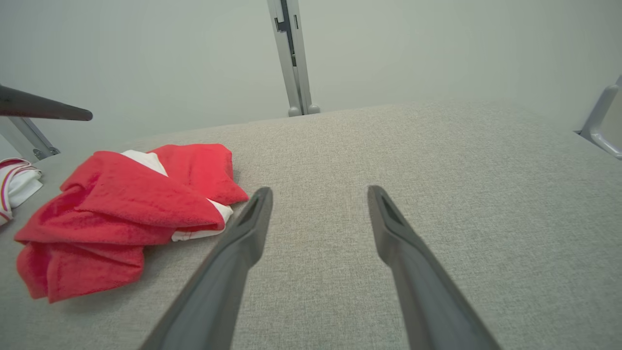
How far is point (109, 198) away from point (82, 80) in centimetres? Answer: 88.5 centimeters.
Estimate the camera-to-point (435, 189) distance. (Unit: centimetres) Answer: 26.1 centimeters.
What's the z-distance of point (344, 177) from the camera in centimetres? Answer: 29.3 centimeters.
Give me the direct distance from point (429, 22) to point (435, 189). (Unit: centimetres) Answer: 65.0 centimeters.
